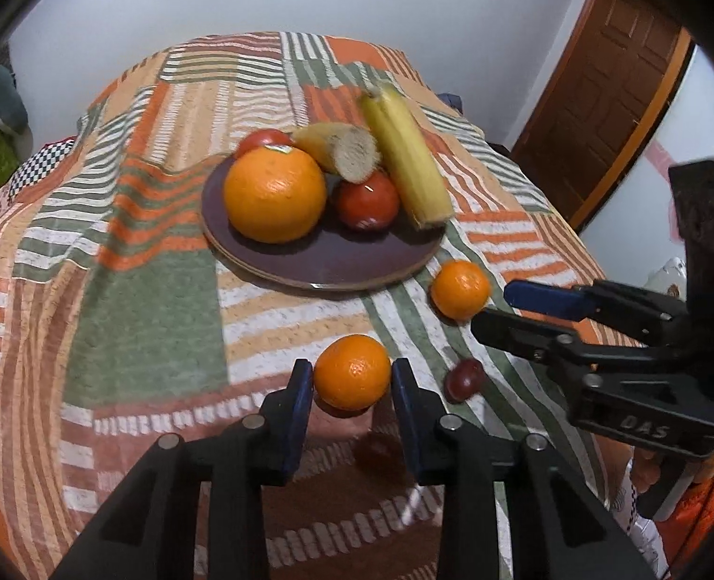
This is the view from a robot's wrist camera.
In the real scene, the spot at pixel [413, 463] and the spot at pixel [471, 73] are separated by 192.1 centimeters, point to point.
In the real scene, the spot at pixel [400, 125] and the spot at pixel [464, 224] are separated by 10.6 centimeters, point to point.
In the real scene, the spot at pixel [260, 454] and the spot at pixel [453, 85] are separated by 187.3 centimeters, point to point.
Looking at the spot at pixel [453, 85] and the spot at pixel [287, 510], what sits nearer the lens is the spot at pixel [287, 510].
